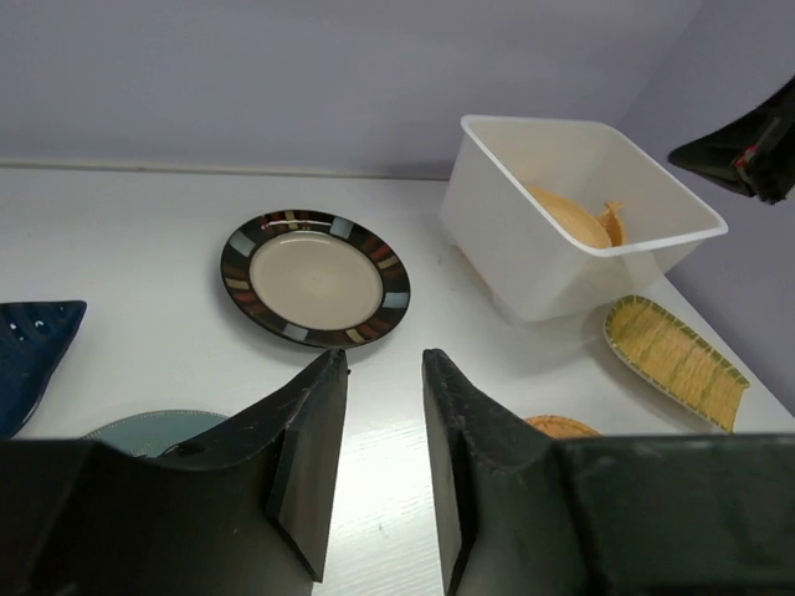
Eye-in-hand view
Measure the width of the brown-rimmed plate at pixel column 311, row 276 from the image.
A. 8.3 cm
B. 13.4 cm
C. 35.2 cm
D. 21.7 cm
D

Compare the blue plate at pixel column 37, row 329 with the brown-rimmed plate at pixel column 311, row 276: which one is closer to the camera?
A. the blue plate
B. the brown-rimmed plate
A

